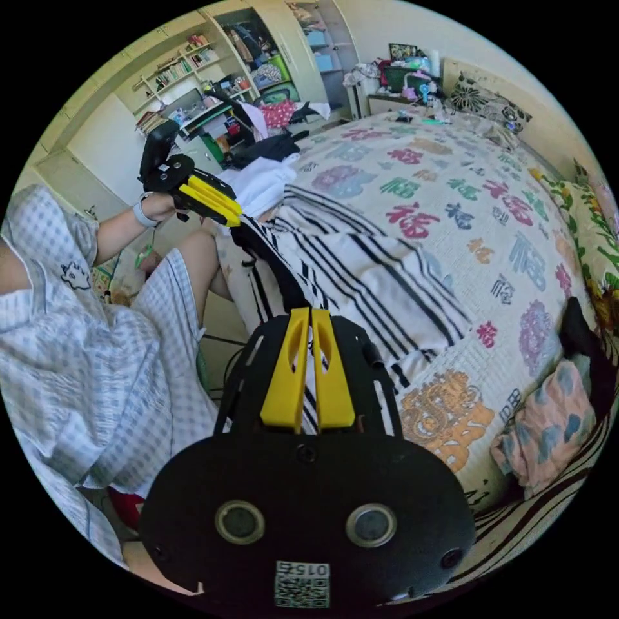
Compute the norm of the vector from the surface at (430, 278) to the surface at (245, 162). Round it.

73 cm

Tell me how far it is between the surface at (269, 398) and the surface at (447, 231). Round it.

45 cm

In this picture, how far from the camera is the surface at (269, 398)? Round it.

7 cm

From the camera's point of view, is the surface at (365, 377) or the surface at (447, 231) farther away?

The surface at (447, 231)

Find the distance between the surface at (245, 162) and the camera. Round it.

52 cm

